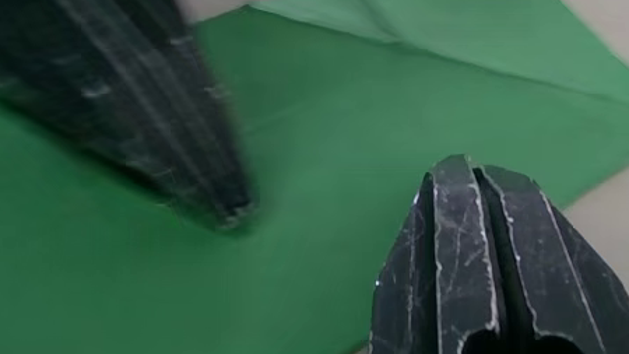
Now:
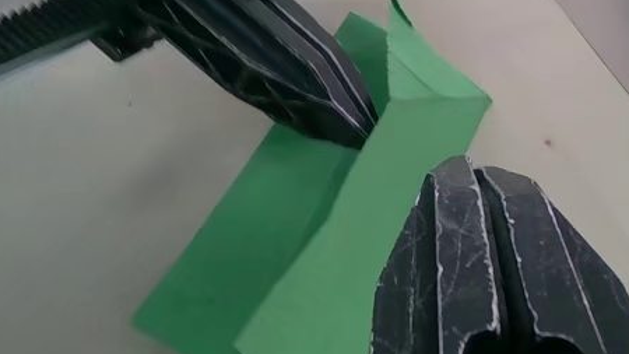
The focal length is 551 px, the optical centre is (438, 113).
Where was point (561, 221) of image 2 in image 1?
on the gripper
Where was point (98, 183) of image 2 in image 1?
out of view
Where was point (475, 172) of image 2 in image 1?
on the gripper
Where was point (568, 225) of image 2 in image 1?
on the gripper
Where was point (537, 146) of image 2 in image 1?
out of view
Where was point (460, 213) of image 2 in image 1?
on the gripper
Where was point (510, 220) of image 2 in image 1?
on the gripper
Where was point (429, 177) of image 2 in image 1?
on the gripper
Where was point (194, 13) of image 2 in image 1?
moved
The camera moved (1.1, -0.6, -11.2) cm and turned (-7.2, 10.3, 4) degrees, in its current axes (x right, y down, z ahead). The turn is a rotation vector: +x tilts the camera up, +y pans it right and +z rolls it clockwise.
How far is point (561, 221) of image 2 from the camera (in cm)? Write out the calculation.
Same point in image 1: it moves with the camera, so can't triangulate
Depth ≈ 7.5 cm
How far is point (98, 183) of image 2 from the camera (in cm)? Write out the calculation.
Same point in image 1: out of view, so can't triangulate
Depth ≈ 18.3 cm
